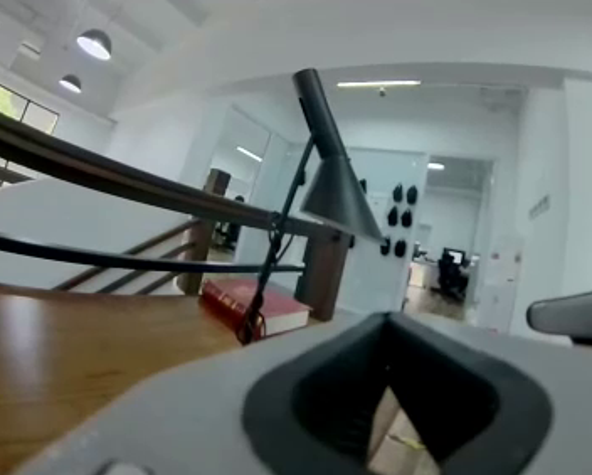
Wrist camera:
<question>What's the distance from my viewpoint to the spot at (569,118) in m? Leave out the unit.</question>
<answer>0.78</answer>
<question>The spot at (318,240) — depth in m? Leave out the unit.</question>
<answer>1.58</answer>
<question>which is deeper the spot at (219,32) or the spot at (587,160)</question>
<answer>spot at (219,32)</answer>
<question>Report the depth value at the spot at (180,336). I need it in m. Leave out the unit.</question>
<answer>0.55</answer>
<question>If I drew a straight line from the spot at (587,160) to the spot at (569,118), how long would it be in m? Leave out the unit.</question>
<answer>0.28</answer>
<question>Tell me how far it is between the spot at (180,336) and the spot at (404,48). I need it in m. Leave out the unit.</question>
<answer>2.00</answer>
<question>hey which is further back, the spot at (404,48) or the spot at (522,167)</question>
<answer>spot at (522,167)</answer>
